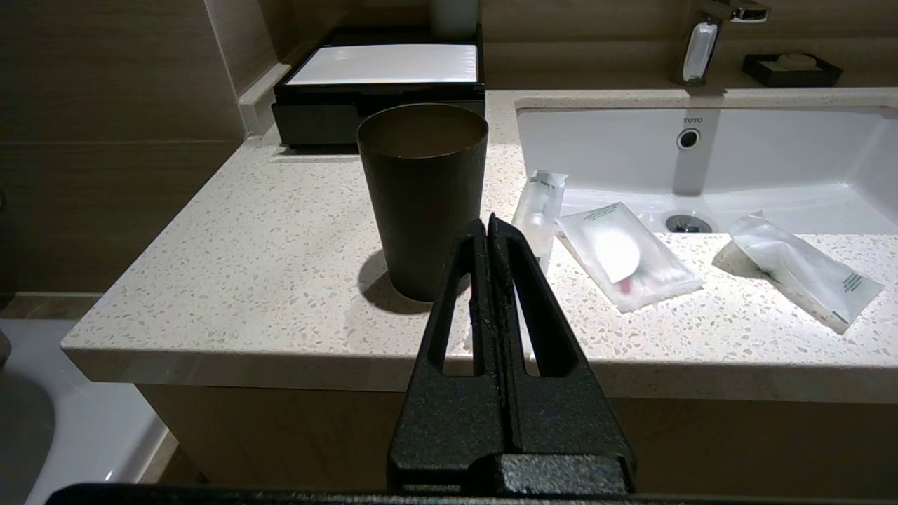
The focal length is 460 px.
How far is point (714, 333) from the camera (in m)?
0.28
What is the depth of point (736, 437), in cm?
32.7
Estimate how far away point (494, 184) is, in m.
0.45
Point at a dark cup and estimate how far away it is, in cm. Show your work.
Pixel: (422, 139)
Endpoints: (406, 296), (425, 103)
Apparent size = sqrt((425 - 406)^2 + (296 - 103)^2) = 194 px
Physical size ≈ 12.9 cm
Distance from the camera = focal length * physical size / apparent size = 460 * 12.9 / 194 = 30.6 cm
